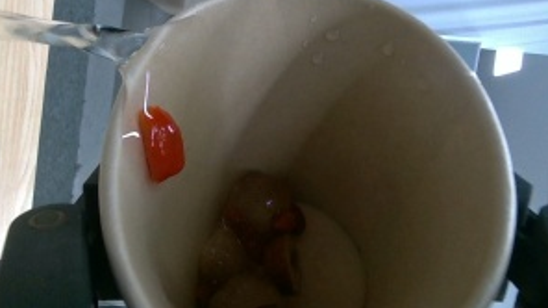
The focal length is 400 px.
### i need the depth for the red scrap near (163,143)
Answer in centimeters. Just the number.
9

